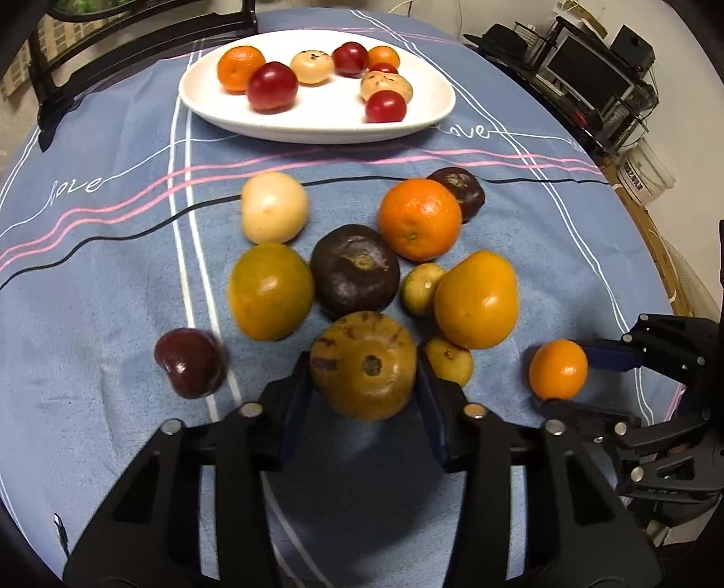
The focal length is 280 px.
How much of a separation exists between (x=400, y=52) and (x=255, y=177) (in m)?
0.27

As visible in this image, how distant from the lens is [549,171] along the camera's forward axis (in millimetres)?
230

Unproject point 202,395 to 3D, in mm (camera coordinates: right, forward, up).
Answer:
(-68, 98, -46)

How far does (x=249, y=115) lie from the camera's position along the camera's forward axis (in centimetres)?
17.5

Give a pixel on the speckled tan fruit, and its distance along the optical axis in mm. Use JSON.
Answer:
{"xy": [363, 364], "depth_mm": 100}

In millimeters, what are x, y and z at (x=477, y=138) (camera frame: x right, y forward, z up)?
(112, 224, 143)

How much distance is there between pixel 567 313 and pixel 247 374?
209 mm

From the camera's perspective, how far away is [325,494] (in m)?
0.10

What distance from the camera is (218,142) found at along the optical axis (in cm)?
16.3

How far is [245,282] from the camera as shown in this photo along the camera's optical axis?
103 millimetres

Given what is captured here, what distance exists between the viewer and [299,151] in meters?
0.17

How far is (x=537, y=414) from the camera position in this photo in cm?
12.9

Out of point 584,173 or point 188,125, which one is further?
point 584,173

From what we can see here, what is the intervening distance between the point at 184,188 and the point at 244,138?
0.06 m

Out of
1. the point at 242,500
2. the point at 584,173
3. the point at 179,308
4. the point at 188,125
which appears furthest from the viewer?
the point at 584,173

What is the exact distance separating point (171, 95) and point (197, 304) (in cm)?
23.6

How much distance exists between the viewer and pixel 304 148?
17.6cm

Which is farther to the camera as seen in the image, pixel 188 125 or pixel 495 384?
pixel 188 125
